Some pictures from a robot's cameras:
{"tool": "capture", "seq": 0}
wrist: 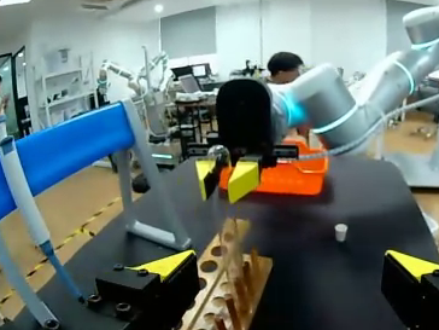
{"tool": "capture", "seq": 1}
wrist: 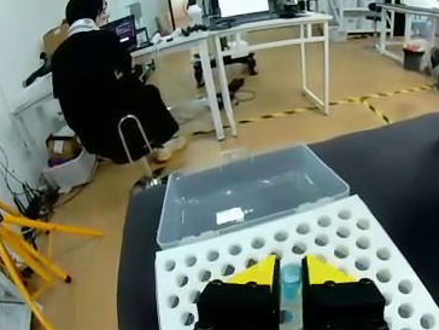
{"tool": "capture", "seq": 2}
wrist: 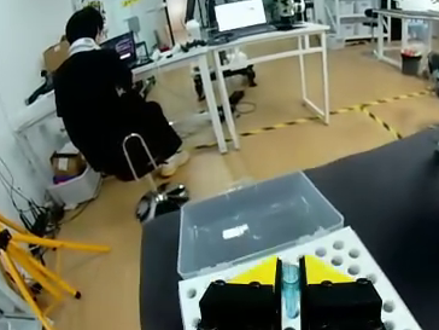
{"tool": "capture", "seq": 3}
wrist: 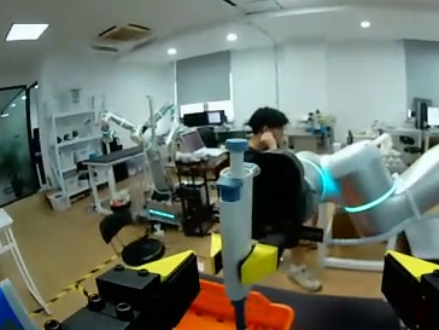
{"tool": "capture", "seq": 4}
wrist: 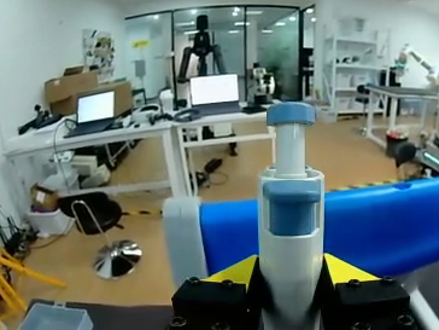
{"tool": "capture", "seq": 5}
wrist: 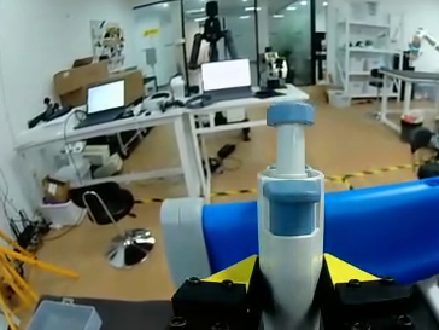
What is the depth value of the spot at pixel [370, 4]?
10.6 ft
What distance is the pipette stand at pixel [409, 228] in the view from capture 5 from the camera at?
0.4 ft
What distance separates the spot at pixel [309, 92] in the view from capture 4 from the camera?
18.0 ft
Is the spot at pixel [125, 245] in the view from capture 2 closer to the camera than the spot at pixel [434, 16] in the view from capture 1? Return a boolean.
true
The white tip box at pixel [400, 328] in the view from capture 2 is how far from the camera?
0.3 ft
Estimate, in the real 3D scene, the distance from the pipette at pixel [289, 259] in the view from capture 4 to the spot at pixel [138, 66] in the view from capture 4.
18.7 ft
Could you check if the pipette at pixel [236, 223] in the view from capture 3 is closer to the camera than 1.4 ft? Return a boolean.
true
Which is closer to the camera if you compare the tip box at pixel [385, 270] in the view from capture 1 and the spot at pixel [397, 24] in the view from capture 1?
the tip box at pixel [385, 270] in the view from capture 1
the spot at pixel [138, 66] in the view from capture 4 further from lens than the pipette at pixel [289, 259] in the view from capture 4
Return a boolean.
true
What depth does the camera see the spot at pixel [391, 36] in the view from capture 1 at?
11.2 ft
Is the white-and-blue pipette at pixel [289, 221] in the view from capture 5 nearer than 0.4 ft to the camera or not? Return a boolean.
true
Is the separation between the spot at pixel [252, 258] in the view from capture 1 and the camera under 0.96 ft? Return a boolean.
true
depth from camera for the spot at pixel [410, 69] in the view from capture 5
12.0 ft
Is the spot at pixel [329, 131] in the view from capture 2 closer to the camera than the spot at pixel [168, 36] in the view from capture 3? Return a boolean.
true
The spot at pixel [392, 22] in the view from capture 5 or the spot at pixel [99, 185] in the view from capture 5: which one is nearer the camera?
the spot at pixel [99, 185] in the view from capture 5
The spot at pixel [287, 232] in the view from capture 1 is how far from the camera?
0.4 ft
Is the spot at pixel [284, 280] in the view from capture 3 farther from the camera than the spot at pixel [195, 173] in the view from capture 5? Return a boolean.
false
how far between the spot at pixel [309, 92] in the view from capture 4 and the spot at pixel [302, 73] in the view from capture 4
1.6 ft
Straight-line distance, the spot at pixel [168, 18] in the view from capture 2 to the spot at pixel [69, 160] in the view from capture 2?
14.3 ft
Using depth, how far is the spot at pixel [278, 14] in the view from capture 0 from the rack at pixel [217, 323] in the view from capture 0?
18.1 ft
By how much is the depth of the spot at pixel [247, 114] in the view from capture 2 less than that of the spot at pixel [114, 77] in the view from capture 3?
8.7 ft
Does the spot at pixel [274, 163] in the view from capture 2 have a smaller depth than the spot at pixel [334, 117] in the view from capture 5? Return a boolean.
true
